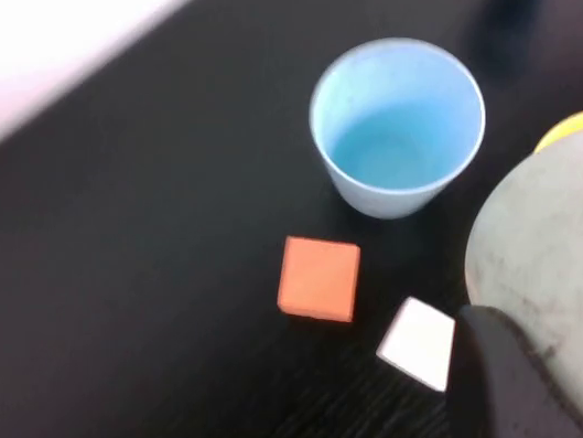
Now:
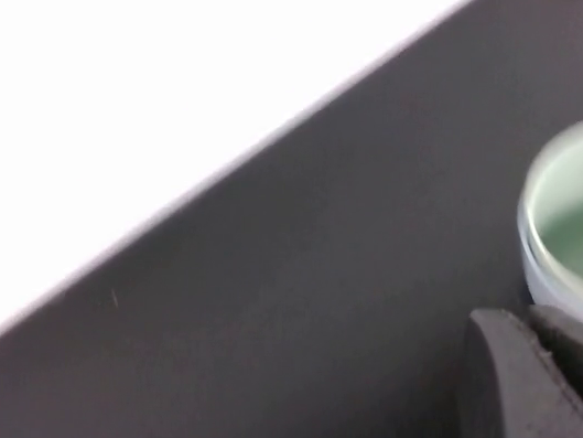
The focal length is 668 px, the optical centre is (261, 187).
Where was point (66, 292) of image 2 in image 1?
out of view
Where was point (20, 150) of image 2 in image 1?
out of view
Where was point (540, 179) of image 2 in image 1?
[314, 100]
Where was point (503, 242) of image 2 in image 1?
[303, 159]
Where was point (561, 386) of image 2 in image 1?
on the gripper
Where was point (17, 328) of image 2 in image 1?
out of view
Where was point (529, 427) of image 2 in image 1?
on the gripper
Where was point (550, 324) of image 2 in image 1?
on the gripper
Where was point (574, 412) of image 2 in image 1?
on the gripper
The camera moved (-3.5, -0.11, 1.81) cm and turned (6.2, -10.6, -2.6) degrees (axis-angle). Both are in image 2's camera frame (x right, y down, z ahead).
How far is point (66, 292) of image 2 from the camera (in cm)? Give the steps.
In image 1: out of view, so can't triangulate
Depth ≈ 43.5 cm
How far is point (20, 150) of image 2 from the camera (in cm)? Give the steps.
In image 1: out of view, so can't triangulate
Depth ≈ 39.1 cm
